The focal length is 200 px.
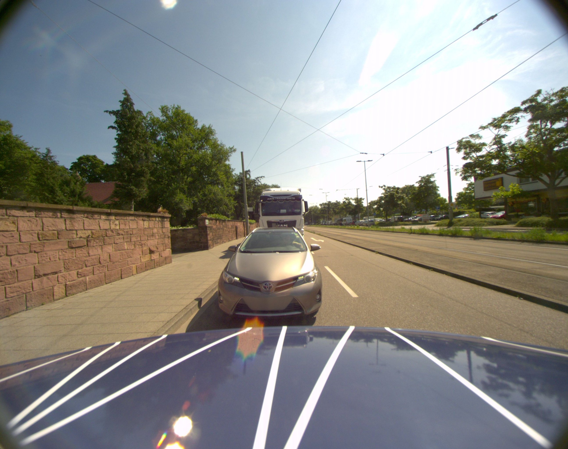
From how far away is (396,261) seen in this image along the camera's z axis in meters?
7.98

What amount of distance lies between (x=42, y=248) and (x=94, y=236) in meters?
1.07

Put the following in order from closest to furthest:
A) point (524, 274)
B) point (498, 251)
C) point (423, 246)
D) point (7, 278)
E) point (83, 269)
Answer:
point (7, 278), point (83, 269), point (524, 274), point (498, 251), point (423, 246)

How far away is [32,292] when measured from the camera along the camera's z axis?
3672 mm

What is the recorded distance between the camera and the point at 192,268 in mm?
7727

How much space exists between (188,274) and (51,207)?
2159cm

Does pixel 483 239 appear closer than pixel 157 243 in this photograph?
No

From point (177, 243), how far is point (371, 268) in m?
11.5

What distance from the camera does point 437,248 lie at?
1007 cm

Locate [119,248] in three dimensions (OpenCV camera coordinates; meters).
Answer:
(-4.67, 0.60, 5.62)

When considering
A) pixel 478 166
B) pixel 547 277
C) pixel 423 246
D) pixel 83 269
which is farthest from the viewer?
pixel 478 166

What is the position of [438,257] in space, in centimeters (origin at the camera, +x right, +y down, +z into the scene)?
(617, 124, 803)

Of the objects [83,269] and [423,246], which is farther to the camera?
[423,246]

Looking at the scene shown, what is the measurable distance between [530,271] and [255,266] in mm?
7595

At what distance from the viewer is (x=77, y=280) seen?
14.6 feet

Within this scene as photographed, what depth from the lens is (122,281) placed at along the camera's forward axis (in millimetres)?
5664

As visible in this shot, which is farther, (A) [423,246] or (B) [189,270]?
(A) [423,246]

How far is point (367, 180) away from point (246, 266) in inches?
1173

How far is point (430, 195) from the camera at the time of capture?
3834cm

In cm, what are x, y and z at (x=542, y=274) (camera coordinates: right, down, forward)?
(663, 123, 514)

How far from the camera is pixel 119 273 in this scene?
5580mm

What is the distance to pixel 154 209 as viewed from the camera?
34789mm

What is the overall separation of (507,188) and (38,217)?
1573 inches
